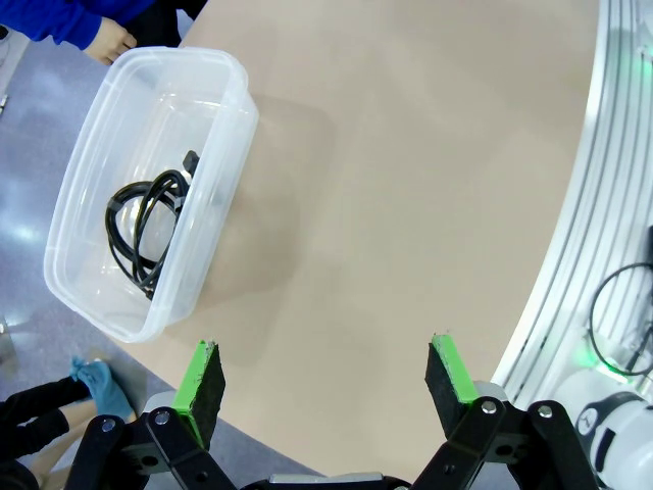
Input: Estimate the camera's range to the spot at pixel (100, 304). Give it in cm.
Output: 41.8 cm
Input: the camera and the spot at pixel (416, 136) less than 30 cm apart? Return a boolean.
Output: false
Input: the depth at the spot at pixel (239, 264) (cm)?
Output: 44.9 cm
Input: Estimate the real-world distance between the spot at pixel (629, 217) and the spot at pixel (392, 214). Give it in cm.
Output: 44.7 cm
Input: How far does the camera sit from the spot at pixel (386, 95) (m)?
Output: 0.426 m
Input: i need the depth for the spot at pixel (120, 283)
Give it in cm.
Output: 47.1 cm
